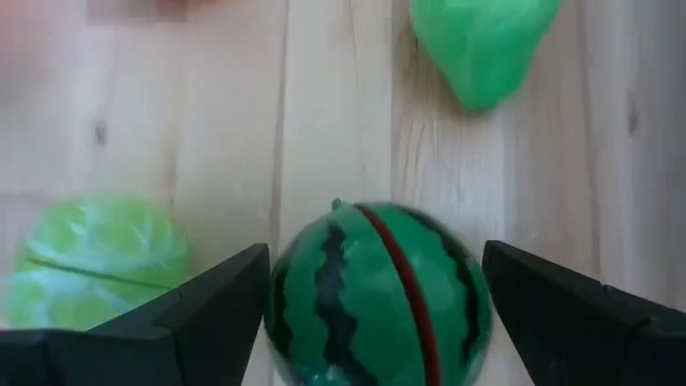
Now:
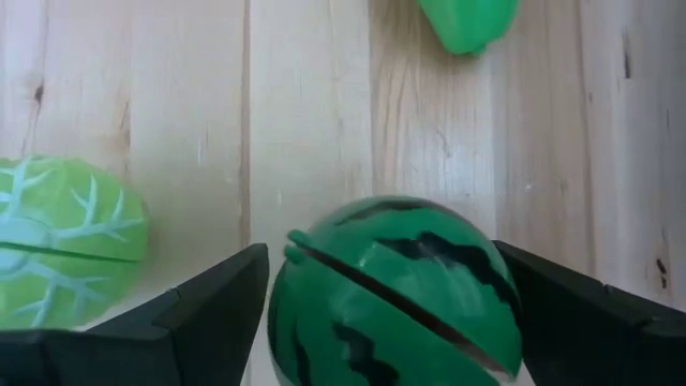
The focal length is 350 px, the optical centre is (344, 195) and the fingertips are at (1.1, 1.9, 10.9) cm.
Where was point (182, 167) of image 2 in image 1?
[221, 204]
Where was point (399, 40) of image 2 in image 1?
[419, 97]
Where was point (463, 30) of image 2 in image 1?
[476, 91]
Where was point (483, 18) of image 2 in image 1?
[495, 80]
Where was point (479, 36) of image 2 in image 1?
[490, 95]
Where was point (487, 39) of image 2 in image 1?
[497, 97]
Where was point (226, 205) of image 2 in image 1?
[257, 238]
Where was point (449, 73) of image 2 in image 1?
[464, 126]
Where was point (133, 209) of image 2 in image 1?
[178, 242]
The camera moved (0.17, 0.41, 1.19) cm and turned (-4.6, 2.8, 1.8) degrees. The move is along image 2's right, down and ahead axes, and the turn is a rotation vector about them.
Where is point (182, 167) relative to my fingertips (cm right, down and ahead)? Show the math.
In image 1: (221, 204)
Lens distortion: small
With the camera's turn undone = (221, 204) rotated by (4.6, -2.8, -1.8) degrees = (201, 180)
Shift in x = 201 − 182 = 19 px
Pixels from centre = 201 − 344 = -143 px
Depth = (focal length × move right − pixels from centre × move ahead) ÷ shift = (350 × 0.17 − (-143) × 1.19) ÷ 19 = (59.5 − (-170.17)) ÷ 19 = 229.67 ÷ 19 = 12.1 cm
Right of the camera = (x − centre x) × depth ÷ focal length = (182 − 344) × 12.1 ÷ 350 = -5.6 cm
Down from the camera = (y − centre y) × depth ÷ focal length = (167 − 195) × 12.1 ÷ 350 = -1.0 cm
From the fingertips = (right, down, depth) − fingertips = (-5.6, -1.0, 12.1) − (1.1, 1.9, 10.9) = (-6.7, -2.9, 1.2) cm
Between the fingers? no
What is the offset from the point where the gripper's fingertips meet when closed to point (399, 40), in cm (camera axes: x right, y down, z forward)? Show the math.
In image 1: (419, 97)
Lens distortion: small
With the camera's turn undone = (419, 97) rotated by (4.6, -2.8, -1.8) degrees = (399, 65)
Shift in y = 65 − 40 = 25 px
Pixels from centre = 65 − 195 = -130 px
Depth = (focal length × move down − pixels from centre × move ahead) ÷ shift = (350 × 0.41 − (-130) × 1.19) ÷ 25 = (143.5 − (-154.7)) ÷ 25 = 298.2 ÷ 25 = 11.9 cm
Right of the camera = (x − centre x) × depth ÷ focal length = (399 − 344) × 11.9 ÷ 350 = 1.9 cm
Down from the camera = (y − centre y) × depth ÷ focal length = (40 − 195) × 11.9 ÷ 350 = -5.3 cm
From the fingertips = (right, down, depth) − fingertips = (1.9, -5.3, 11.9) − (1.1, 1.9, 10.9) = (0.8, -7.2, 1.0) cm
Between the fingers? no
